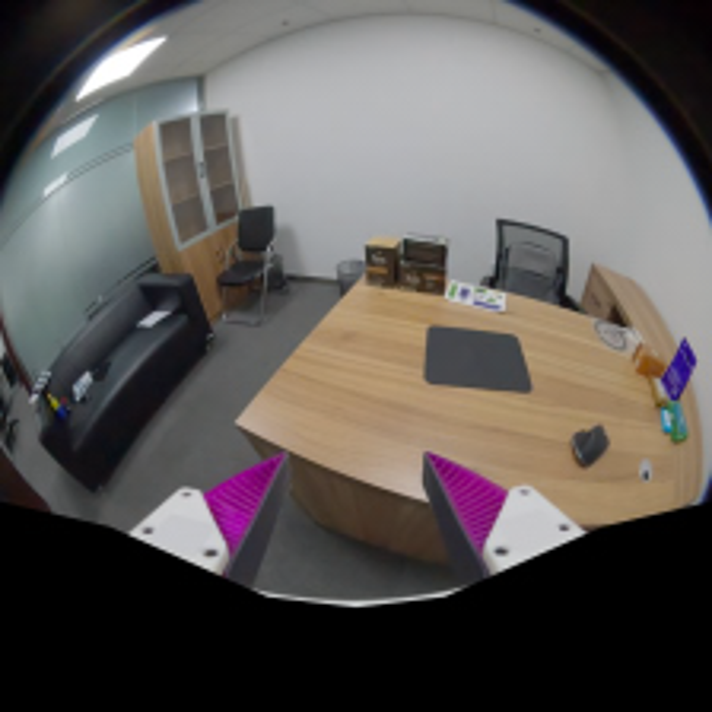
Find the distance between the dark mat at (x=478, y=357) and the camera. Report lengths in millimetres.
~626 mm.
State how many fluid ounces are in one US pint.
16 fluid ounces
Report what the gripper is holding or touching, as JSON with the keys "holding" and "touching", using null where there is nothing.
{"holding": null, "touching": null}
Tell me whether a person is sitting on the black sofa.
No, nobody is sitting there.
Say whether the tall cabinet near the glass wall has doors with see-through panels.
Yes, it does.
